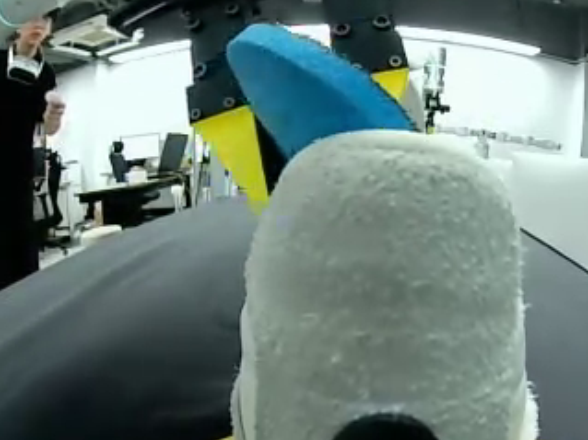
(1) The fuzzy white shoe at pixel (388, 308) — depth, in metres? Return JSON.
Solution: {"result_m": 0.062}
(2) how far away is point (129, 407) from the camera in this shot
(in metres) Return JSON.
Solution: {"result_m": 0.164}
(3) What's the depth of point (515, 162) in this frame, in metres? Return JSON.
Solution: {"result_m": 0.647}
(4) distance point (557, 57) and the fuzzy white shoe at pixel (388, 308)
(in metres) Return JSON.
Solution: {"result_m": 5.350}
